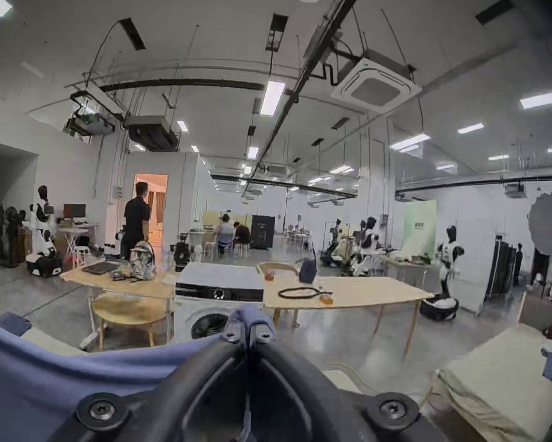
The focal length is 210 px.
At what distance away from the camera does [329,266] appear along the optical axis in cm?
658.3

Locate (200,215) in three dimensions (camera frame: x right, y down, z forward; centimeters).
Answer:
(-270.5, -21.0, 717.4)

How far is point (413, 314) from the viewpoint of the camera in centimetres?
301.4

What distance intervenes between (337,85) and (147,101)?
6523 mm

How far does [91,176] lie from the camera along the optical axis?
14.396 ft

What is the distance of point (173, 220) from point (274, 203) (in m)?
4.297

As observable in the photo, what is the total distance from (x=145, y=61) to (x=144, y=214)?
14.713 feet

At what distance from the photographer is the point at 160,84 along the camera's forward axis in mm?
3053

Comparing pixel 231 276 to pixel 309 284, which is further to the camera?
pixel 309 284

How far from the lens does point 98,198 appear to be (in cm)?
447.8

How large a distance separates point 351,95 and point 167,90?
5936 millimetres

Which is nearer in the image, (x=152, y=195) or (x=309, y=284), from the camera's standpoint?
(x=309, y=284)

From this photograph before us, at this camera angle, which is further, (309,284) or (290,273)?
(290,273)

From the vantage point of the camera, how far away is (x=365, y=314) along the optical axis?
119.27 inches

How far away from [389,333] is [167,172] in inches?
260.45

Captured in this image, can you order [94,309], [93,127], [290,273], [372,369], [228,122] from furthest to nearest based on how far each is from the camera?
[228,122]
[93,127]
[290,273]
[372,369]
[94,309]

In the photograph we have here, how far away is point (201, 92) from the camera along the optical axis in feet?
19.167

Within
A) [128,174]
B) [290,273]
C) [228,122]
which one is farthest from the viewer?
[228,122]

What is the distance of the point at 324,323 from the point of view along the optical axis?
8.722 ft

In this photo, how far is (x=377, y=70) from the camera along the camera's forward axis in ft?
6.770

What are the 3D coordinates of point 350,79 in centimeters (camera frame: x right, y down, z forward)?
(109.4, -195.8, 239.9)

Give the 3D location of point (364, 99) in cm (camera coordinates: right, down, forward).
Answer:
(145.0, -189.9, 280.1)

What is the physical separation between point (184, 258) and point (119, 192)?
15.160 ft
